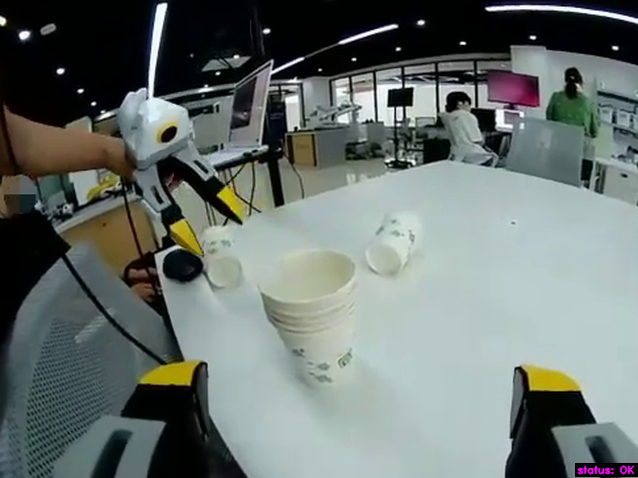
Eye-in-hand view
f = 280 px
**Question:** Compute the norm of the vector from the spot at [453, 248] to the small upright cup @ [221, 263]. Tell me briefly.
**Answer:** About 0.36m, straight-line.

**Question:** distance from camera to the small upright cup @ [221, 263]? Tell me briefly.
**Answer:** The camera is 0.39m from the small upright cup @ [221, 263].

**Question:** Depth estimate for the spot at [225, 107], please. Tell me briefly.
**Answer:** Estimated at 5.04m.

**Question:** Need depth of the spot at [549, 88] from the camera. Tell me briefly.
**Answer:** It's 2.74m away.

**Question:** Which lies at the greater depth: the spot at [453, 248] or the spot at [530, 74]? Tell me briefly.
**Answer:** The spot at [530, 74] is the farther one.

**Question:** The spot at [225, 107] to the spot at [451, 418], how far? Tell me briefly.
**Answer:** About 6.01m apart.

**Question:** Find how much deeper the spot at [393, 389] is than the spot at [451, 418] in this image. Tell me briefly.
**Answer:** Approximately 0.04m.

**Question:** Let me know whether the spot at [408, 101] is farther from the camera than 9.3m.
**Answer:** no

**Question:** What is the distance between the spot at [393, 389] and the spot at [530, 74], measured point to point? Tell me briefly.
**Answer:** About 5.08m.

